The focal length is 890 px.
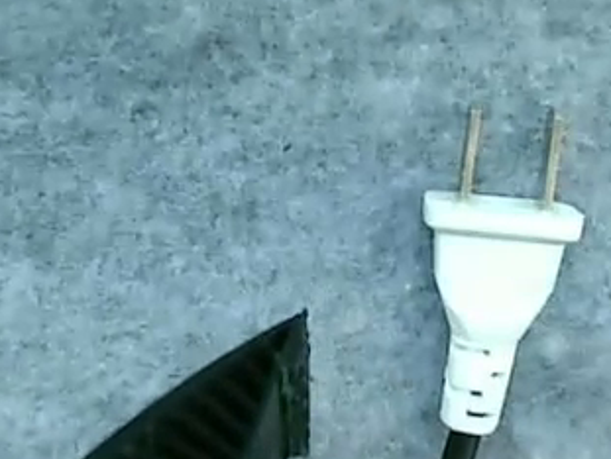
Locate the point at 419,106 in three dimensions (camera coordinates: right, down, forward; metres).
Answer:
(0.018, -0.019, 0.138)

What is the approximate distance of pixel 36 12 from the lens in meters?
0.141

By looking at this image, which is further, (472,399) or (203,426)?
(472,399)

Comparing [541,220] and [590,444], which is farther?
[590,444]

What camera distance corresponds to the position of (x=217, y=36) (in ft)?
0.456

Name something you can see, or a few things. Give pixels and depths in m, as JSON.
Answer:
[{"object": "white two-prong plug", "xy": [499, 265], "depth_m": 0.133}]

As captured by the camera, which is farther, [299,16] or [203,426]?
[299,16]

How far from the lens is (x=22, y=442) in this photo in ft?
0.539

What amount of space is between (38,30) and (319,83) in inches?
1.77

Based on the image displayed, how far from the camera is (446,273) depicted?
0.136 metres

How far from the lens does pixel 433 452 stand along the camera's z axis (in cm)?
15.6

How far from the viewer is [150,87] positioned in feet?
0.469

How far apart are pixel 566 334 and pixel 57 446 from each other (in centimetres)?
9.2

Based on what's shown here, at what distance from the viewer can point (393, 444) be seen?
15.6cm

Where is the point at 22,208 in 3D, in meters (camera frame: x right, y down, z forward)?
(-0.047, -0.003, 0.151)

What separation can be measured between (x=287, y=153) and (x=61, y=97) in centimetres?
3.7

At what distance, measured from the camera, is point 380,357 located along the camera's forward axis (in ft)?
0.497
